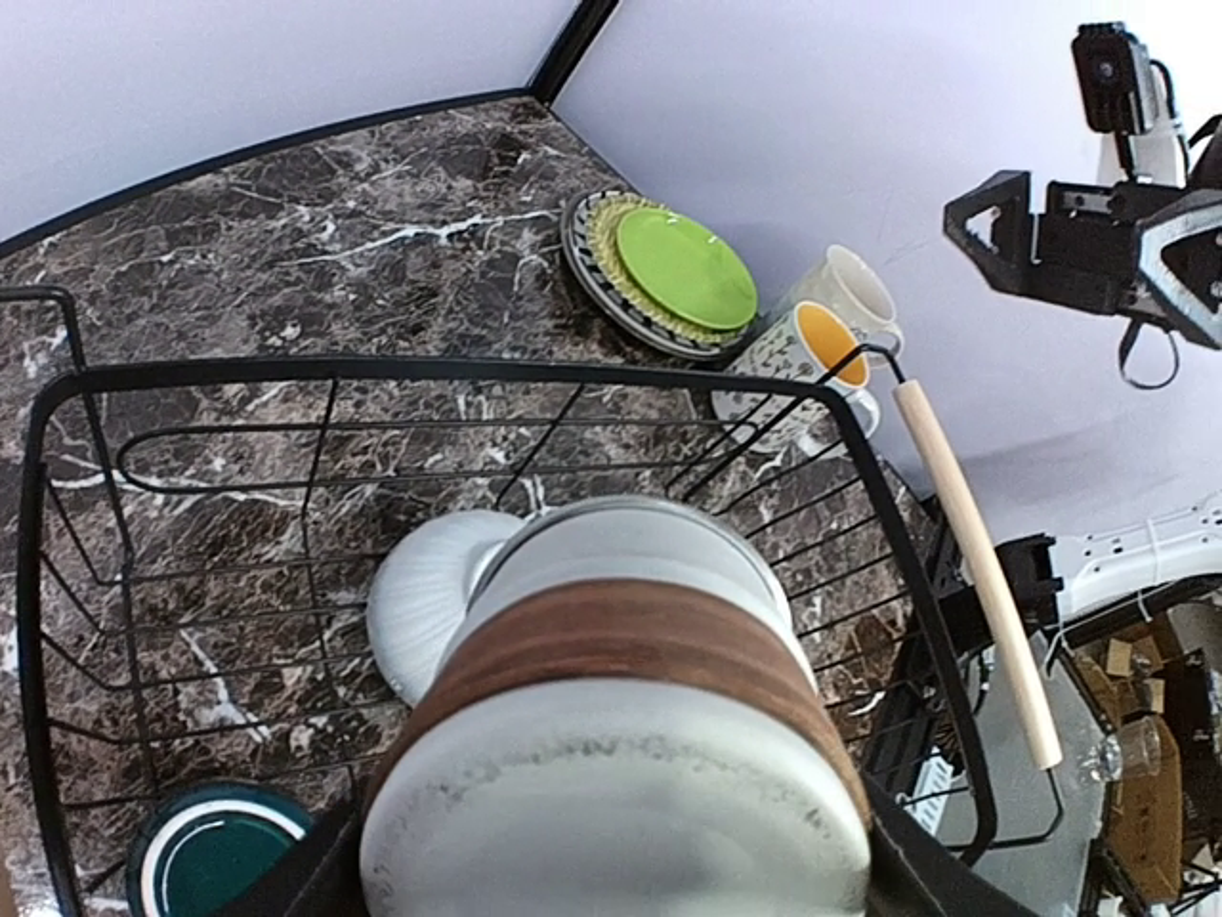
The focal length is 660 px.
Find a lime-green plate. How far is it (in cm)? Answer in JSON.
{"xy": [676, 258], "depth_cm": 59.5}
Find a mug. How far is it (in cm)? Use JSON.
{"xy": [808, 342], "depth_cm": 51.6}
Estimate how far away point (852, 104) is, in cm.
58.2
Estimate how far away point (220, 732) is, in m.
0.271
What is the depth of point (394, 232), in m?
0.486
